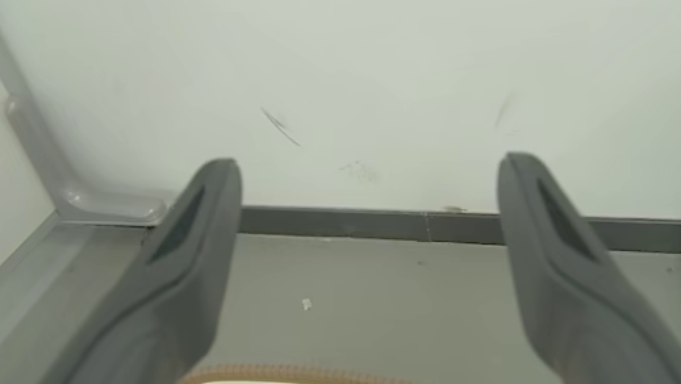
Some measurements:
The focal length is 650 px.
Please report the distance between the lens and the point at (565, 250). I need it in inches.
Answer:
3.4 in
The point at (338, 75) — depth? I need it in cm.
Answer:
68.3 cm
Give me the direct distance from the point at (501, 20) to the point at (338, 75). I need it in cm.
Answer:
18.1 cm
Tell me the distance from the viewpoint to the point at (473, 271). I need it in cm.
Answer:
75.2 cm
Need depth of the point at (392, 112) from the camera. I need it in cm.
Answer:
69.3 cm
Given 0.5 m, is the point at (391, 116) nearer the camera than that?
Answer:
no
